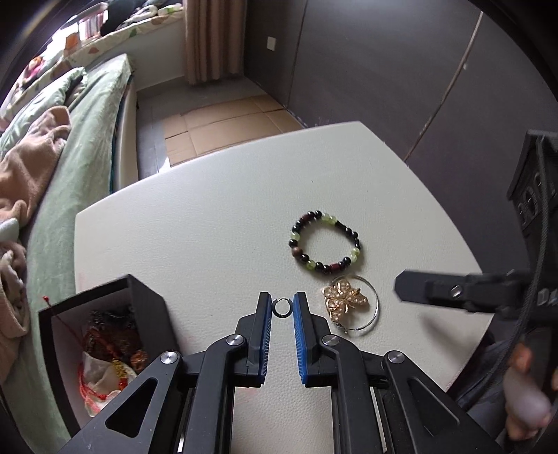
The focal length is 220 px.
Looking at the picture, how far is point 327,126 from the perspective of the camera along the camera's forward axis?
27.7 centimetres

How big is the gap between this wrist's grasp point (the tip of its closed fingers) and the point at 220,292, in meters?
0.057

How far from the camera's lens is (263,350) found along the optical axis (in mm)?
74

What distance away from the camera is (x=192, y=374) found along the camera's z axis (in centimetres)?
6.0

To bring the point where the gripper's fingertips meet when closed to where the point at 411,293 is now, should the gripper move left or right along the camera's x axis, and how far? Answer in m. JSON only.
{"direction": "right", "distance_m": 0.076}

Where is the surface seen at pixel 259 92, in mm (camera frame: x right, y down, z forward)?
(-135, -975, 1143)

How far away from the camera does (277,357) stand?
0.144 meters

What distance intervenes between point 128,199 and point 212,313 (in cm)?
15.7

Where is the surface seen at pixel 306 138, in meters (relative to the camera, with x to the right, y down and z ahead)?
(0.034, -0.137, 0.258)

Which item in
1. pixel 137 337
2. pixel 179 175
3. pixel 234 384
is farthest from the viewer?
pixel 179 175

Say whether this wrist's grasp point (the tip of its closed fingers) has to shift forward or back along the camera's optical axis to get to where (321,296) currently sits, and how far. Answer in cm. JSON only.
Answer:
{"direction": "forward", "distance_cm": 3.9}

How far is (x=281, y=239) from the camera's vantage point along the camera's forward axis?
0.189 m

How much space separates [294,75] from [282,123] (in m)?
0.277

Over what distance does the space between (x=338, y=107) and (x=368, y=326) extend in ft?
2.784

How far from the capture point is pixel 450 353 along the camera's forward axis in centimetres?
14.7

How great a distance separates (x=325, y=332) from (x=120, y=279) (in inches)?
4.49

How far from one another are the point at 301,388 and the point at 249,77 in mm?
1735

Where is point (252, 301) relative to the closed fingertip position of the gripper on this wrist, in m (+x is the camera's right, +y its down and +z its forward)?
(-0.022, 0.011, 0.031)

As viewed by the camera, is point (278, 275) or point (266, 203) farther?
point (266, 203)

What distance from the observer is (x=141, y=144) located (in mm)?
841

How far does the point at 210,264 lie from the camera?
0.171m

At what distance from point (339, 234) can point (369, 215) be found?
45 millimetres

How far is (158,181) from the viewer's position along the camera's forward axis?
203 mm

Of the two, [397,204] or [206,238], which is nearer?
[206,238]

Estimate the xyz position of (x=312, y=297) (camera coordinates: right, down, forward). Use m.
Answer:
(0.026, 0.044, 0.169)

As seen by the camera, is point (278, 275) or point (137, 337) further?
point (278, 275)

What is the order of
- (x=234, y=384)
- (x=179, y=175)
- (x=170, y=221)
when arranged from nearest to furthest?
(x=234, y=384) < (x=170, y=221) < (x=179, y=175)
